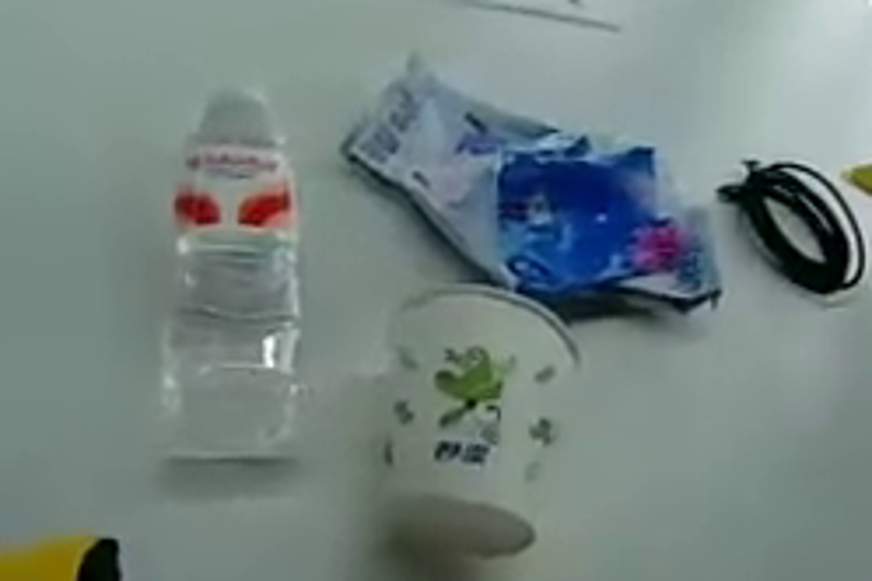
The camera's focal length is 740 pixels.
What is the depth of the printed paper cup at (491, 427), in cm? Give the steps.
Actual span ≈ 5.8 cm
Edges: (386, 418), (557, 433)
Span in pixels = √((557 - 386)² + (433 - 418)²) = 172 px
Distance from the camera = focal length × actual span / span in pixels = 740 × 5.8 / 172 = 25.0 cm
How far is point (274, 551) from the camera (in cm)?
22.3
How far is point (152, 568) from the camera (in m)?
0.200
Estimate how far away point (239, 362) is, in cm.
22.4
